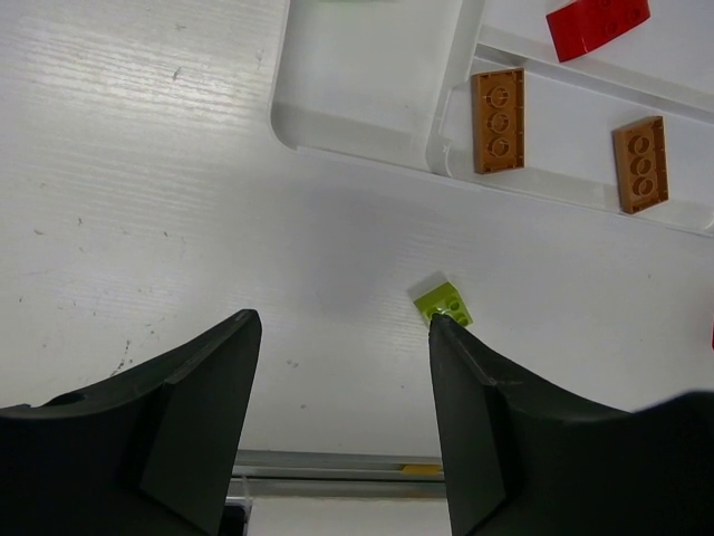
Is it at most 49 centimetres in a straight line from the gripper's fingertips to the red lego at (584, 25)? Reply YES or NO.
YES
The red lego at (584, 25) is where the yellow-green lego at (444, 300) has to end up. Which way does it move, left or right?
right
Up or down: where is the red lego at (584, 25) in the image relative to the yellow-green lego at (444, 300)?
up
